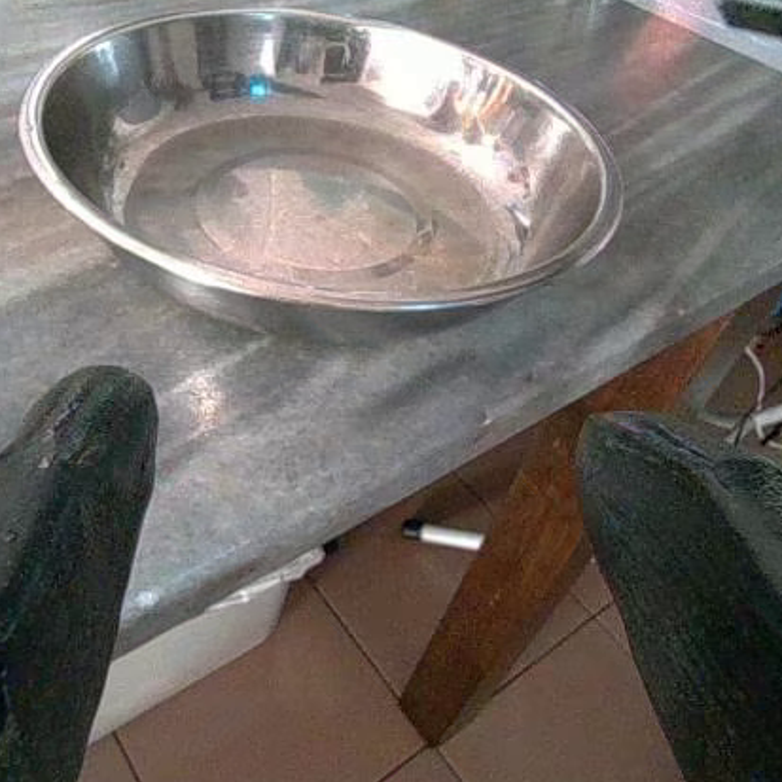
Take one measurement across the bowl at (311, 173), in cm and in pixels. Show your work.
Real span ~ 16.0 cm
Edges: (18, 128), (620, 221)
Span in pixels = sqrt((620 - 18)**2 + (221 - 128)**2) = 609 px
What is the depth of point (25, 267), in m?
0.204
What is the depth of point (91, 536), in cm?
7.6
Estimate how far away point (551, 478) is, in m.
0.531
